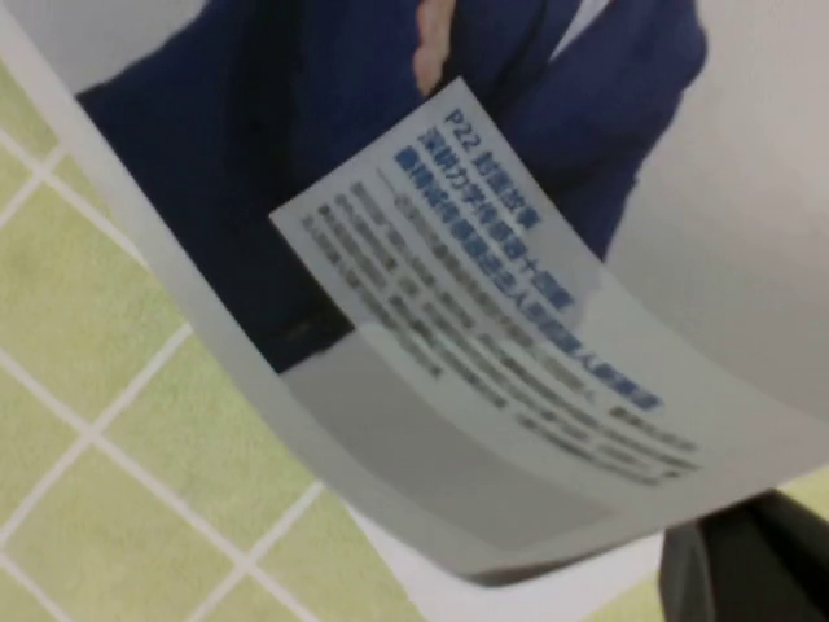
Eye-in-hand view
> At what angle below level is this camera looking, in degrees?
84°
